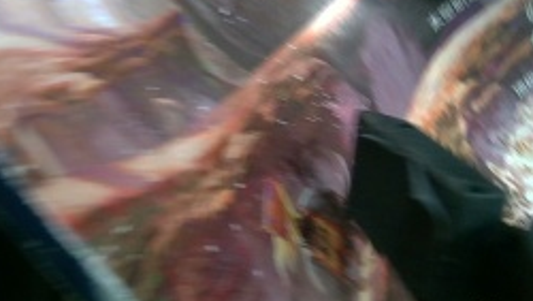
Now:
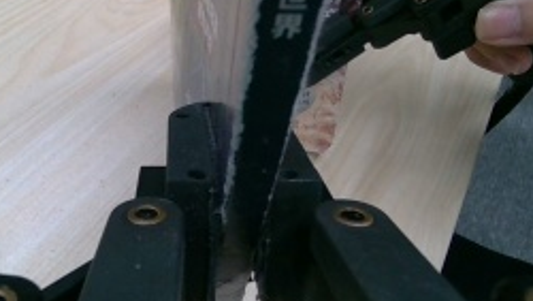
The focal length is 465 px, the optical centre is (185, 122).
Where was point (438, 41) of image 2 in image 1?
moved
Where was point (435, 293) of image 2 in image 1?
on the gripper
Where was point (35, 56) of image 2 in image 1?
out of view
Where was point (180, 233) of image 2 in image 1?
on the gripper
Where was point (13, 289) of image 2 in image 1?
on the gripper
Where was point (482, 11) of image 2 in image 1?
out of view
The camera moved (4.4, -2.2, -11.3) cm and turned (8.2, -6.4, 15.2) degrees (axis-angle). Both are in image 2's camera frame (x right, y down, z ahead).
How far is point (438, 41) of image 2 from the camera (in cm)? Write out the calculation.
Same point in image 1: it moved, so can't triangulate
Depth by eye ≈ 20.1 cm
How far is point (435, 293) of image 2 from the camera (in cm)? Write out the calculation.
Same point in image 1: it moves with the camera, so can't triangulate
Depth by eye ≈ 5.7 cm
